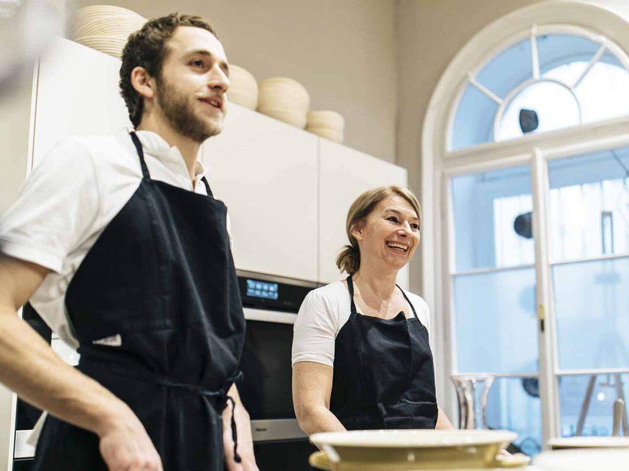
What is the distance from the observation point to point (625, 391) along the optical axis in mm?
3092

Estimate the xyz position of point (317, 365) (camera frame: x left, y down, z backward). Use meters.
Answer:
(-0.01, 0.32, -1.76)

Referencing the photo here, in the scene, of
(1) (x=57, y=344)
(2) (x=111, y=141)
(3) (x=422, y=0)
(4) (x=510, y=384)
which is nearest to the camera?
(2) (x=111, y=141)

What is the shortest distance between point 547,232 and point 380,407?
77.1 inches

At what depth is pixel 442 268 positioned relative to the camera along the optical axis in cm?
376

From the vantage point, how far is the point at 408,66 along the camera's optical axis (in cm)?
408

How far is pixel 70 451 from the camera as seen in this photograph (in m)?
1.00

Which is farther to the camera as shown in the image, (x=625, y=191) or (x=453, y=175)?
(x=453, y=175)

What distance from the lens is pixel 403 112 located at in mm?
4047

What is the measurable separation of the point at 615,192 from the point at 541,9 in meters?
1.02

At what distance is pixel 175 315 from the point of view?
1082 millimetres

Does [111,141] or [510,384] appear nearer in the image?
[111,141]

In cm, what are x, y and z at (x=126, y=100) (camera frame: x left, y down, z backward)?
(36, -25, -135)

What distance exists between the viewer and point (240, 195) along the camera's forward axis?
2626mm

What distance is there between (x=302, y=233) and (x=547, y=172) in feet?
4.54

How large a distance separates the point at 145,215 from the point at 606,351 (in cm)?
266

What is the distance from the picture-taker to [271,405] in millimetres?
2585

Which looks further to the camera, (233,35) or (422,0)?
(422,0)

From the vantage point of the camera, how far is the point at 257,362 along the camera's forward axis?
2.56 meters

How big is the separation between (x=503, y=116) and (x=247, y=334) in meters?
1.95

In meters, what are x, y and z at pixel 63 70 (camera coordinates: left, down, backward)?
(0.72, -0.47, -2.06)

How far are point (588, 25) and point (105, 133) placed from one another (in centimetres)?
242

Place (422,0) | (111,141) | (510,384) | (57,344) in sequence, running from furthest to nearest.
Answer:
1. (422,0)
2. (510,384)
3. (57,344)
4. (111,141)
